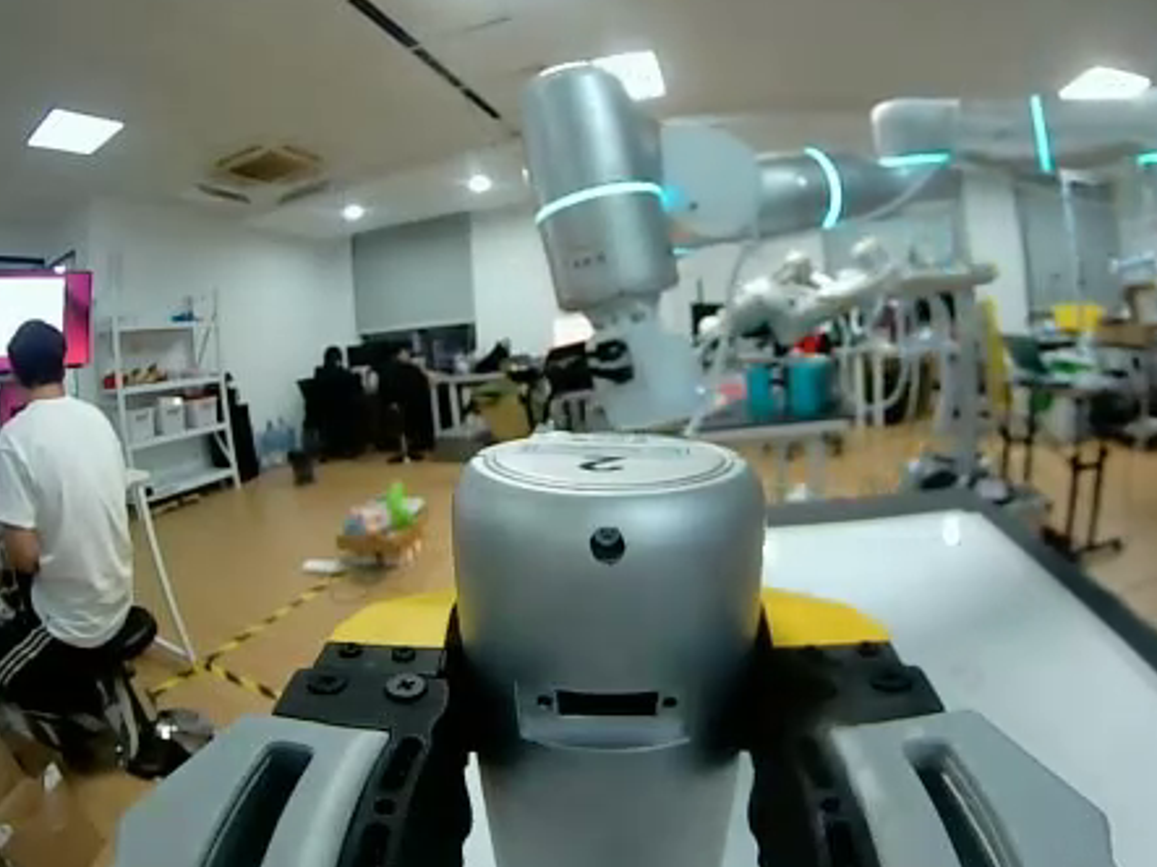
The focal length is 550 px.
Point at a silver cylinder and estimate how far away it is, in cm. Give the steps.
Pixel: (591, 147)
Endpoints: (538, 197), (660, 178)
Size in pixels = √((660 − 538)² + (197 − 178)²) = 123 px
True size ≈ 9.2 cm
Depth = focal length × true size ÷ size in pixels = 550 × 9.2 ÷ 123 = 41.1 cm
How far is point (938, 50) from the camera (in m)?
2.606
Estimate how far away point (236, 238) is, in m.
4.301
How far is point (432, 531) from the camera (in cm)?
293.2
